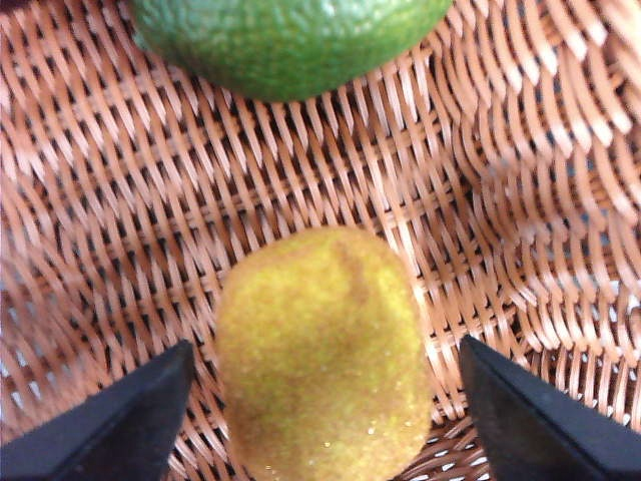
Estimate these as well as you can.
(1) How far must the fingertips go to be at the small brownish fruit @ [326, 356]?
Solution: 2.4 cm
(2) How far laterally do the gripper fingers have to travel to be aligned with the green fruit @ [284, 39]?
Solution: left by 1.0 cm
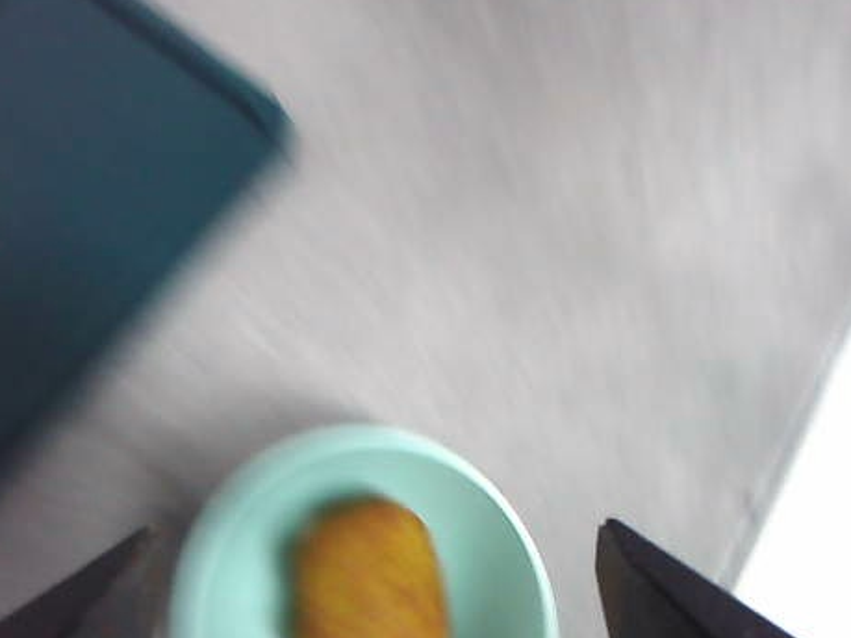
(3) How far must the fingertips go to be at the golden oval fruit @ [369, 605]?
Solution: 16.8 cm
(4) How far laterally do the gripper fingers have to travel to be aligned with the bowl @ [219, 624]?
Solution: left by 5.8 cm
